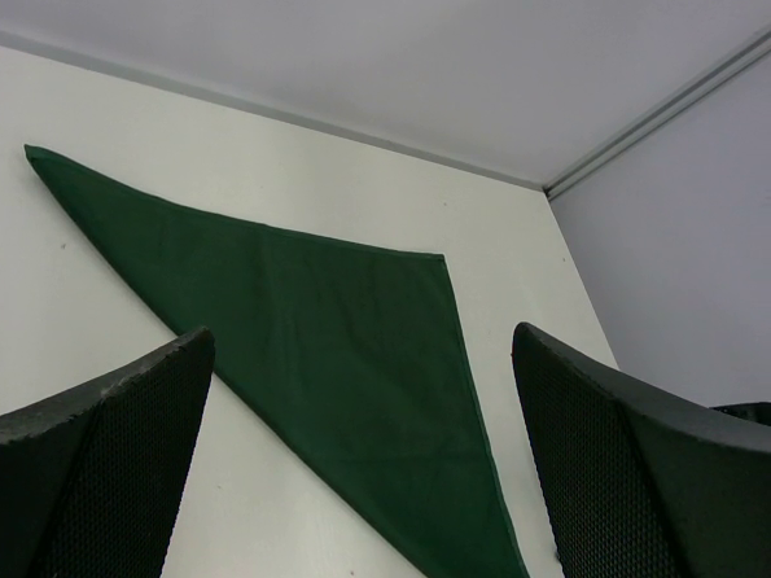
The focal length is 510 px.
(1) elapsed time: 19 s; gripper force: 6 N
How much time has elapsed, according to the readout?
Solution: The elapsed time is 19 s.
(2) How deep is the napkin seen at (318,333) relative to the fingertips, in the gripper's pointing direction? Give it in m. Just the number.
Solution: 0.197
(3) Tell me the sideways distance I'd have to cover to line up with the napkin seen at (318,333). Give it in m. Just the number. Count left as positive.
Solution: 0.044
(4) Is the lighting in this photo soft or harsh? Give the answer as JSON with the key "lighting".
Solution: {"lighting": "soft"}
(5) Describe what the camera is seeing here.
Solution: A dark green cloth lies spread out on a white surface, with pale grey walls or panels behind it. Two dark, textured gripper fingers reach in from the lower left and lower right. Part of another dark object shows at the right edge.
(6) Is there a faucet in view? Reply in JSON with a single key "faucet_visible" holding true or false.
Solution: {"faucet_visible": false}
